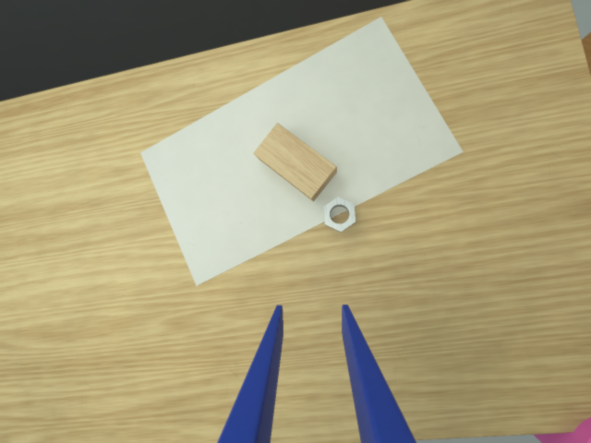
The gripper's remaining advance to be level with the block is two hundred seventy-eight millimetres.
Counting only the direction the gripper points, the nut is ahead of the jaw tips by two hundred sixty-four millimetres.
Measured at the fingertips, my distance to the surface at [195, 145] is three hundred eighty-one millimetres.
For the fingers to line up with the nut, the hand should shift thirty-eight millimetres to the right.
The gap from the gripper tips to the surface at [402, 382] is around three hundred eighteen millimetres.
